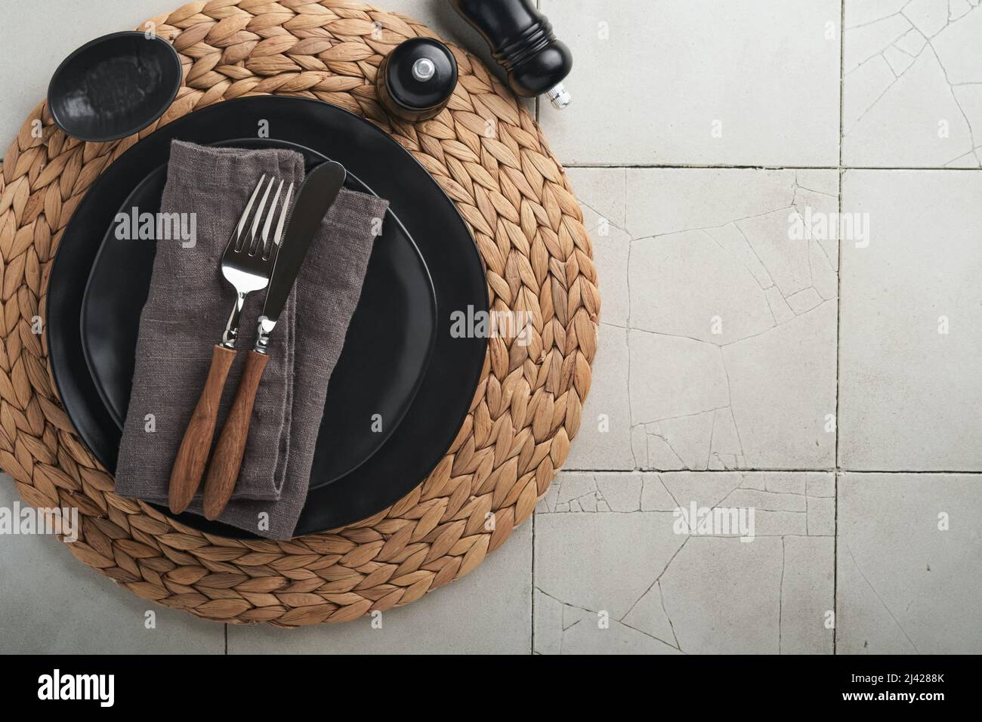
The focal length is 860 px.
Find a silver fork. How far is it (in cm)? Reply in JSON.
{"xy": [245, 281], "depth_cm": 50.6}
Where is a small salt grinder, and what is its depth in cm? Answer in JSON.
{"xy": [416, 78], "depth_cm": 51.8}
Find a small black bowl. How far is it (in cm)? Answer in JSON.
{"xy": [114, 85], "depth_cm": 53.9}
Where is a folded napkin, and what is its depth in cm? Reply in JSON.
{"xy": [202, 326], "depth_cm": 50.6}
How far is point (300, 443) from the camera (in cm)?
50.6
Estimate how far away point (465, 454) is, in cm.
57.8
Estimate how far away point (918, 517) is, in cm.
64.8
